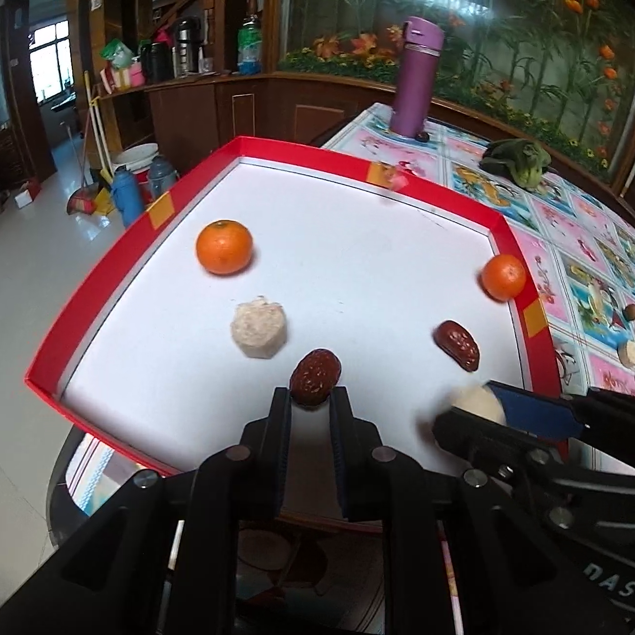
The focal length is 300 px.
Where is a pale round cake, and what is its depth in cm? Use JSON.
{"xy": [259, 329], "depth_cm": 12.6}
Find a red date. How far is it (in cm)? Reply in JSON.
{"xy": [457, 344], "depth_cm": 14.2}
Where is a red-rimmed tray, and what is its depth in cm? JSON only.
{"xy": [115, 273], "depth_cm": 14.1}
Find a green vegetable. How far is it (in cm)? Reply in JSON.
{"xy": [518, 159], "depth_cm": 31.5}
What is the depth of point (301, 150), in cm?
23.3
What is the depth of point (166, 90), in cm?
96.7
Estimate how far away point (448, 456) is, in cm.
11.8
